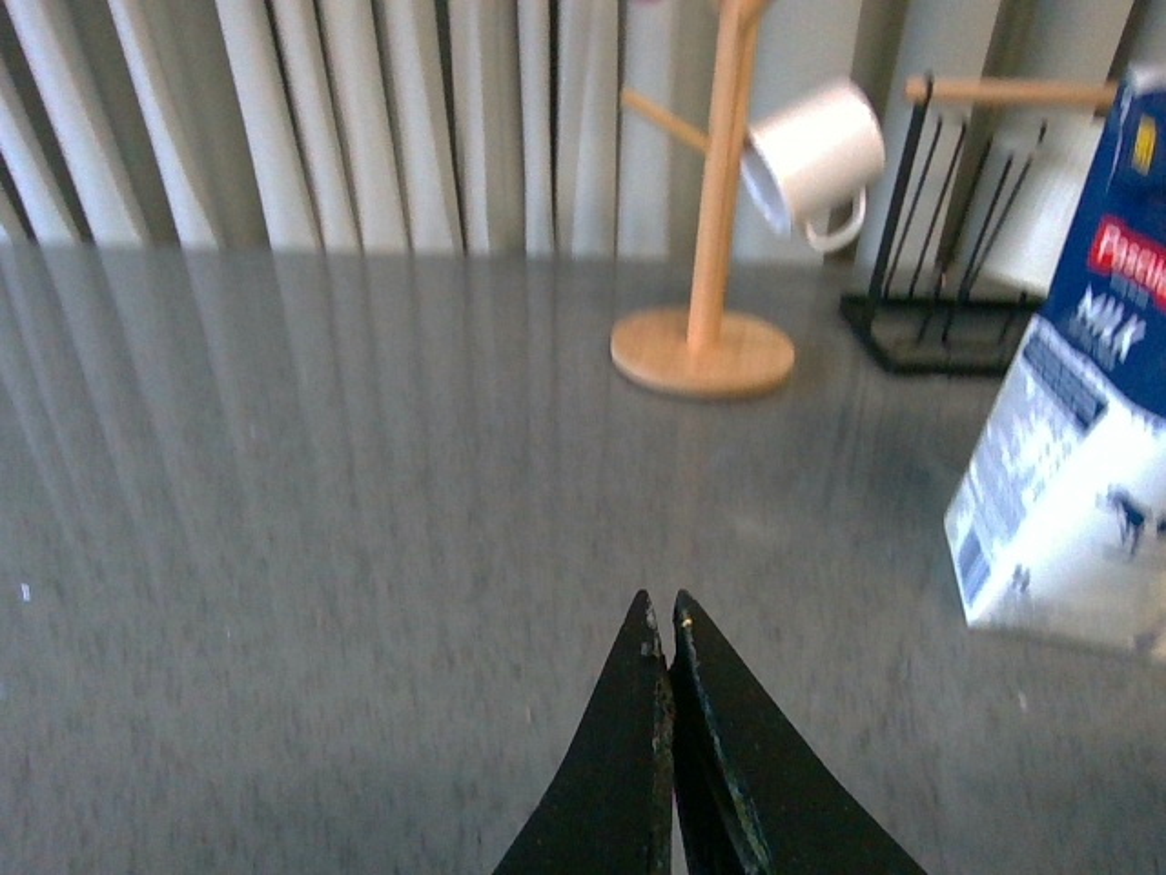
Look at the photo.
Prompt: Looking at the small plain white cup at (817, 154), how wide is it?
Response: 87 mm

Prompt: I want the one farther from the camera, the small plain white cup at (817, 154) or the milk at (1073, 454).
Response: the small plain white cup

